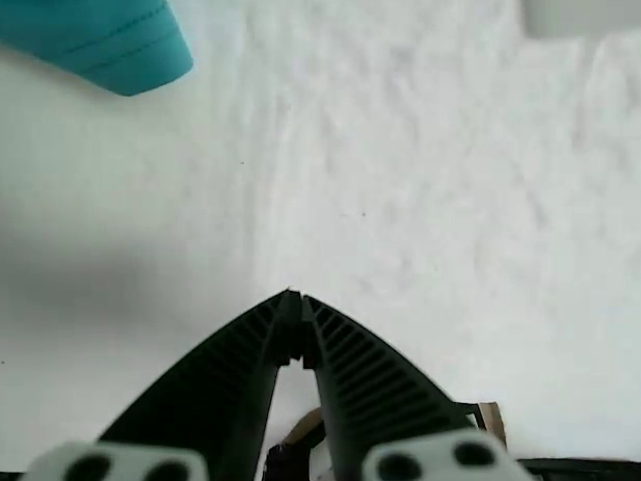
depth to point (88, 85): 0.17 m
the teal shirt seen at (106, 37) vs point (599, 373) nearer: the teal shirt seen at (106, 37)
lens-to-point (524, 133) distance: 0.18 m
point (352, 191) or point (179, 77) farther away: point (352, 191)
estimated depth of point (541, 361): 0.24 m
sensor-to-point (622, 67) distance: 0.17 m
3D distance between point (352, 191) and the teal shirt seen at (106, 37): 0.10 m
